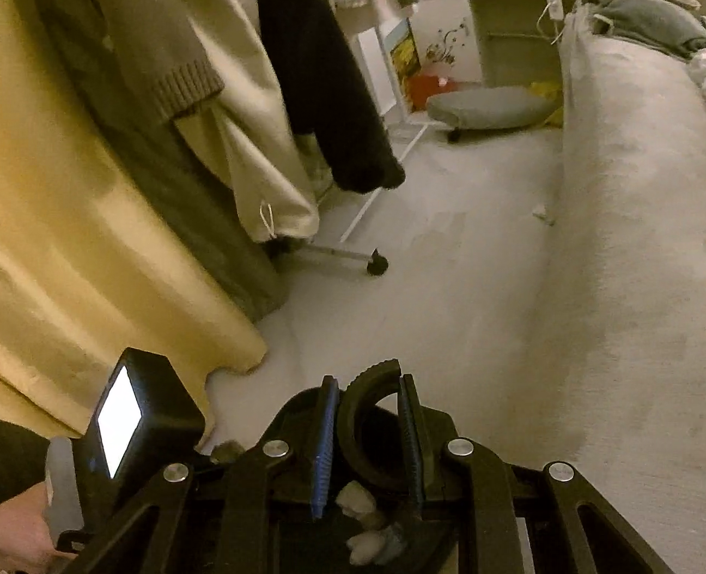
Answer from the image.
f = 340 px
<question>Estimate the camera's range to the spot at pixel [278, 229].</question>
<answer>around 506 millimetres</answer>
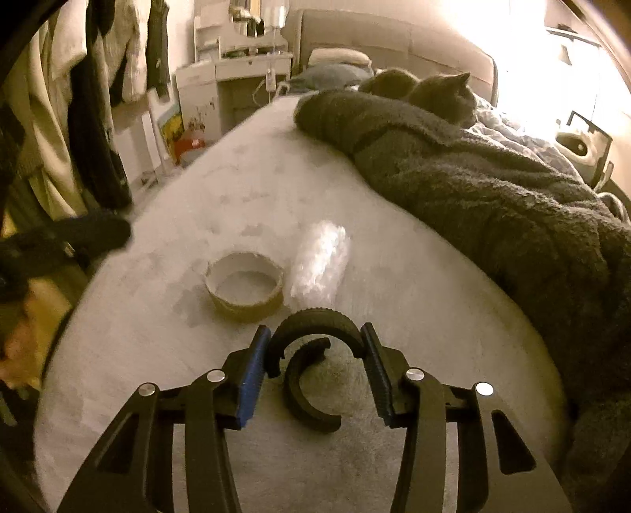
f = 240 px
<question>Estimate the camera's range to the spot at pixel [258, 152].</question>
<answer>around 345 millimetres</answer>
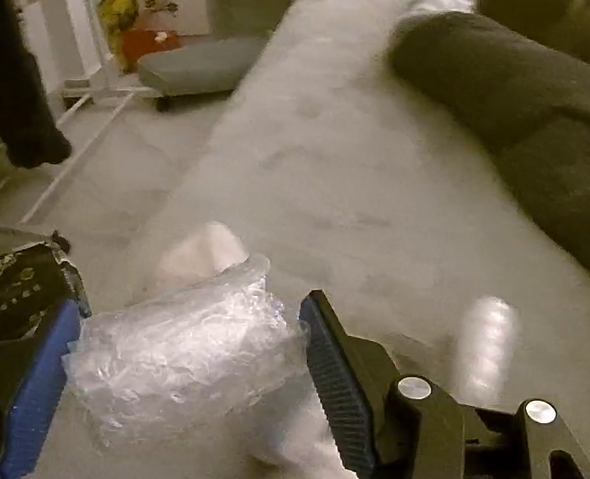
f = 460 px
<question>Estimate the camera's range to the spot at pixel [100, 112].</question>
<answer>around 1321 millimetres</answer>
